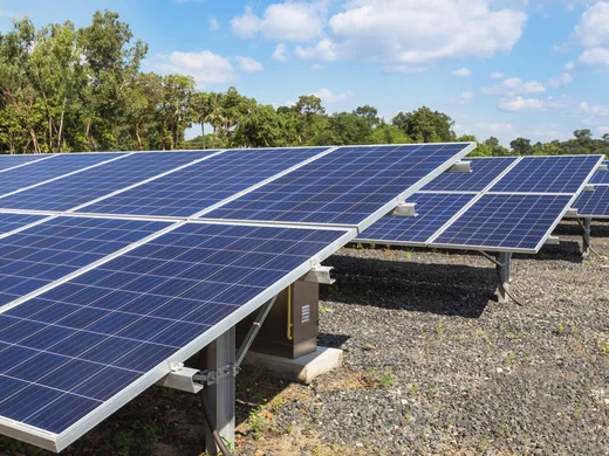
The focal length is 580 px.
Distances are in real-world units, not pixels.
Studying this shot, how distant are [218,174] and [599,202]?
63.6 ft

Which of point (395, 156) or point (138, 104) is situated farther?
point (138, 104)

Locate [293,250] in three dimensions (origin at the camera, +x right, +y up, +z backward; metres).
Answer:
(-0.13, -0.27, -6.98)

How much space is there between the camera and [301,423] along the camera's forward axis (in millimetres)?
8156

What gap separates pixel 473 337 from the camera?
1192 centimetres

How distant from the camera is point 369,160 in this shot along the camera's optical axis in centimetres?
1071

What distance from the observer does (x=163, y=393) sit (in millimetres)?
9219

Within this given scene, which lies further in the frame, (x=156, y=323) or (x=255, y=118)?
(x=255, y=118)

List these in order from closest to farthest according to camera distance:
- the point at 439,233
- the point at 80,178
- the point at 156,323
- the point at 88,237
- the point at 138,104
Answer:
the point at 156,323 → the point at 88,237 → the point at 80,178 → the point at 439,233 → the point at 138,104

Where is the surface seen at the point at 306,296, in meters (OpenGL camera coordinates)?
(0.03, -1.09, -9.28)

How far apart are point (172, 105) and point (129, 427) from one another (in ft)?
211

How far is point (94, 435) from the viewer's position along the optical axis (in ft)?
25.6

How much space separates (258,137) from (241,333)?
2325 inches

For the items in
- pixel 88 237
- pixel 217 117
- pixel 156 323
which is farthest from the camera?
pixel 217 117

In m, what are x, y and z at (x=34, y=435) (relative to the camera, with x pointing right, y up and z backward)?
(-1.89, -1.46, -4.09)

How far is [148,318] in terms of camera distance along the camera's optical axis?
5691mm

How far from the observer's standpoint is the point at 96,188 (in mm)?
11711

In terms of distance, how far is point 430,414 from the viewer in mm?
8359

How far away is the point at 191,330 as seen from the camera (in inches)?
211

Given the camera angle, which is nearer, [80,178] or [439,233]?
[80,178]

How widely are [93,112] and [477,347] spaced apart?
5126 centimetres

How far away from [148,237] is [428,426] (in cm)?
466

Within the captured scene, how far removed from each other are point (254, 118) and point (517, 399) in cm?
6050
